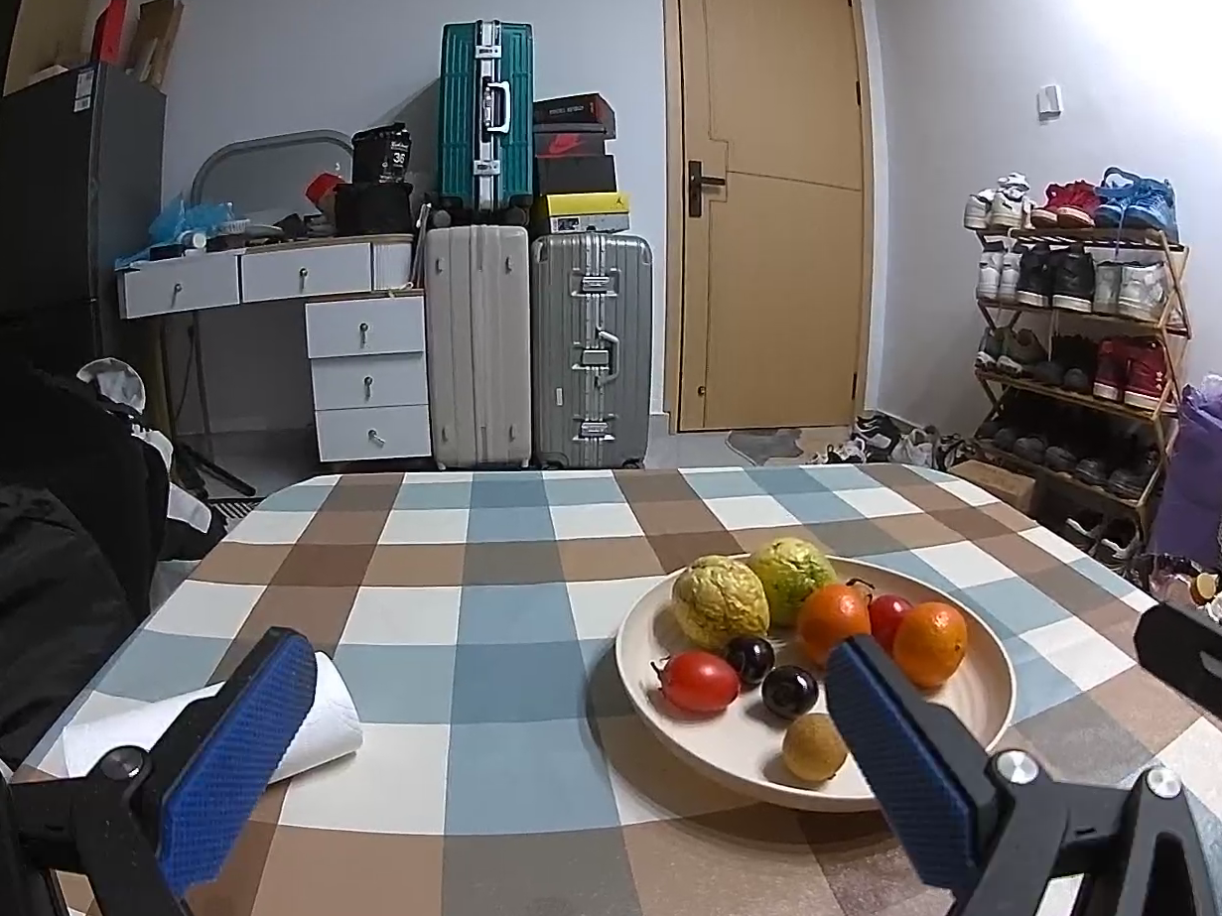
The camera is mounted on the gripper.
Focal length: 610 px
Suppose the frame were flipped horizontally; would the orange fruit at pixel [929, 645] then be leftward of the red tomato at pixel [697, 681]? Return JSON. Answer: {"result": "yes"}
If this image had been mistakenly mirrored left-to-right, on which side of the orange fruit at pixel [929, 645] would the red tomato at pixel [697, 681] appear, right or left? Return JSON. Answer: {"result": "right"}
